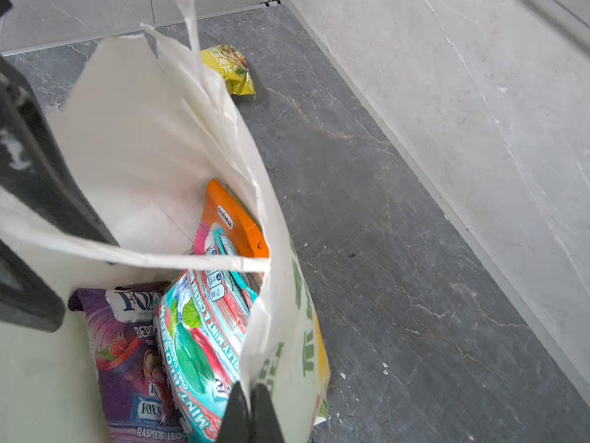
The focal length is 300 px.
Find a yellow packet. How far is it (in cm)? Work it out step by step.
Position in the image: (221, 56)
Edge pixels: (212, 47), (252, 94)
Span in pixels = √((252 − 212)² + (94 − 47)²) = 62 px
Real span ≈ 9.5 cm
Distance = focal length × real span / span in pixels = 300 × 9.5 / 62 = 46.0 cm
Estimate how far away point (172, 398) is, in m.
0.225
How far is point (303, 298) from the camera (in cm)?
12.5
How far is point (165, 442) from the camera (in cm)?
22.1
